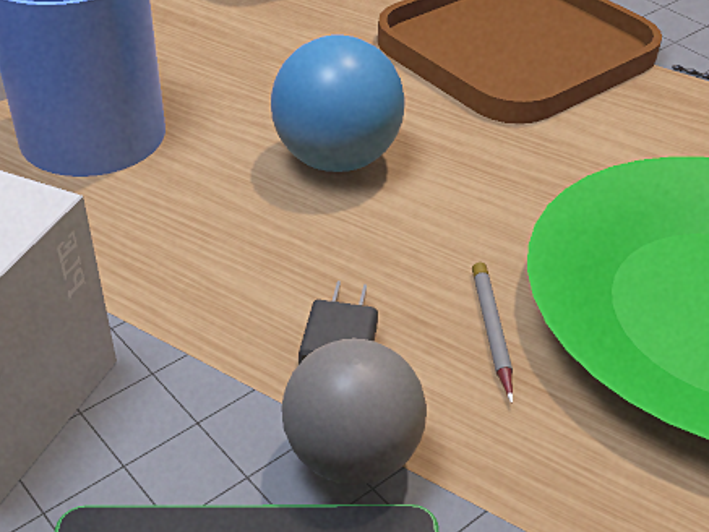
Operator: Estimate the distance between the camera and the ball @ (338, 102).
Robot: about 49.4 cm
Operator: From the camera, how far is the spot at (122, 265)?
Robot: about 48.3 cm
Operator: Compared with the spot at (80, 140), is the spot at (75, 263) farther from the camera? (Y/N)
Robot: N
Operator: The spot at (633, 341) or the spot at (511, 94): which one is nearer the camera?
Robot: the spot at (633, 341)
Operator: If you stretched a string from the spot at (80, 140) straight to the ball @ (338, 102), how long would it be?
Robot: about 14.2 cm
